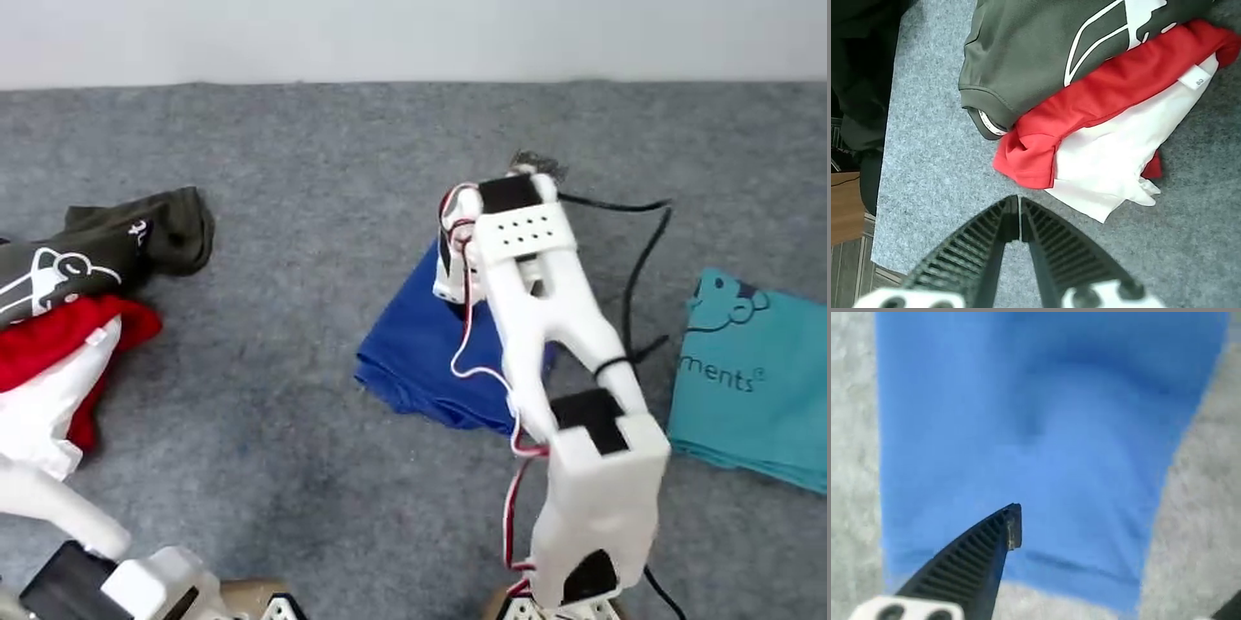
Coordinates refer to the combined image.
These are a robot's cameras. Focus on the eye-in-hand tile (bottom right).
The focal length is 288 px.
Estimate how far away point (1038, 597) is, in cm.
21.6
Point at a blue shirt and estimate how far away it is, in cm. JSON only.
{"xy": [1042, 408], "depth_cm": 15.9}
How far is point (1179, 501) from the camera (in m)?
0.181
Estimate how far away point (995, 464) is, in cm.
17.4
